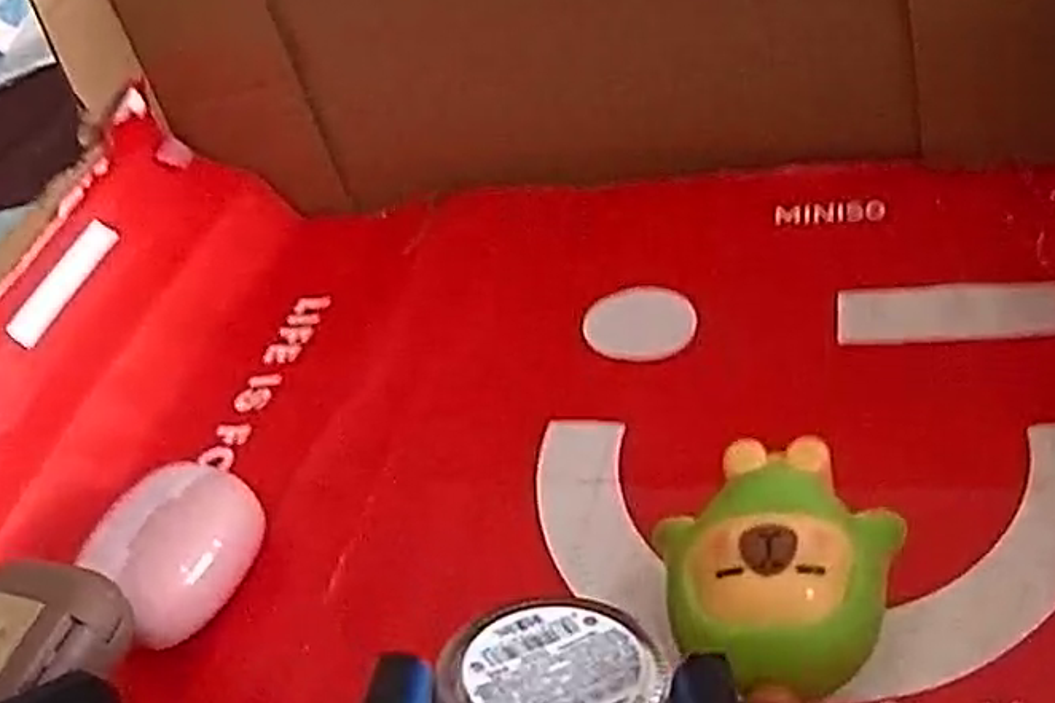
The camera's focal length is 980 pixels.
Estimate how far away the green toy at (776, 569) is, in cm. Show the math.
Actual span ≈ 4.1 cm
Endpoints: (703, 502), (871, 656)
Span in pixels = sqrt((871 - 703)^2 + (656 - 502)^2) = 228 px
Distance from the camera = focal length * actual span / span in pixels = 980 * 4.1 / 228 = 17.6 cm
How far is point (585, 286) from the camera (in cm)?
29.4
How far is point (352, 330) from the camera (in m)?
0.308
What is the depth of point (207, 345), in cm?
32.1
